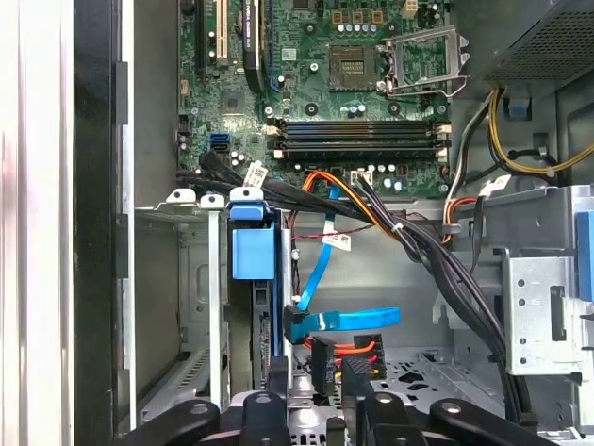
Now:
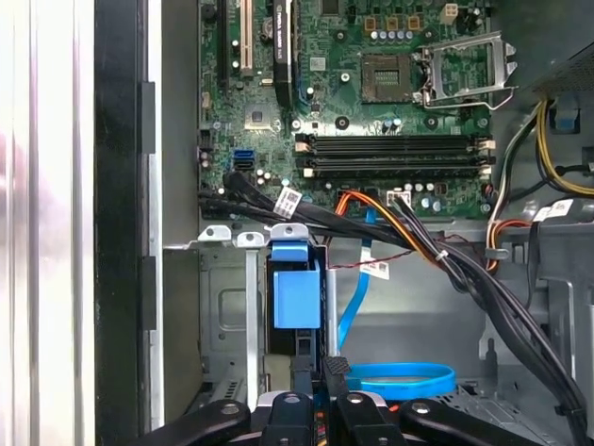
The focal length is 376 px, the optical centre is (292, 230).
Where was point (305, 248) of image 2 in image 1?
[260, 208]
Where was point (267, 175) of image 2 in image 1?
[241, 157]
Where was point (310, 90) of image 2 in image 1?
[281, 78]
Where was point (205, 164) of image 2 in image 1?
[183, 147]
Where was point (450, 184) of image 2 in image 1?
[410, 166]
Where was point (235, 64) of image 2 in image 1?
[211, 54]
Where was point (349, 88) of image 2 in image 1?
[318, 77]
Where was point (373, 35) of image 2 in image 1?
[340, 28]
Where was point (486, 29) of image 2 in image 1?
[444, 23]
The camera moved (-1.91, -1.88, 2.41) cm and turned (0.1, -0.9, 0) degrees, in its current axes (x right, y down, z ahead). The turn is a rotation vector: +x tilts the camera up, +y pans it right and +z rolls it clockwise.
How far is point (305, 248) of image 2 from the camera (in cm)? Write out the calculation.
Match in image 1: (260, 208)
Lens distortion: small
Without the rotation = (260, 208) rotated by (-0.1, 0.9, 0) degrees = (266, 209)
Parallax in x = 266 - 305 = -39 px
Pixels from centre = 266 - 292 = -26 px
Depth = (focal length * move right - pixels from centre * move ahead) / parallax = (376 * (-1.91) - (-26) * 2.41) / (-39) = (-718.16 - (-62.66)) / (-39) = -655.5 / (-39) = 16.8 cm
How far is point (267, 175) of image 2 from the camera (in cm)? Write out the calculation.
Match in image 1: (241, 157)
Lens distortion: small
Without the rotation = (241, 157) rotated by (-0.1, 0.9, 0) degrees = (247, 158)
Parallax in x = 247 - 267 = -20 px
Pixels from centre = 247 - 292 = -45 px
Depth = (focal length * move right - pixels from centre * move ahead) / parallax = (376 * (-1.91) - (-45) * 2.41) / (-20) = (-718.16 - (-108.45)) / (-20) = -609.71 / (-20) = 30.5 cm
